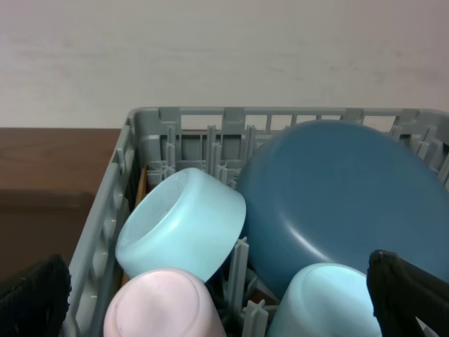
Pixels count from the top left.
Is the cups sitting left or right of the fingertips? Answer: left
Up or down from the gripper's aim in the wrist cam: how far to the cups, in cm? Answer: 6 down
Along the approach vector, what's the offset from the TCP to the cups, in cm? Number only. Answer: 4
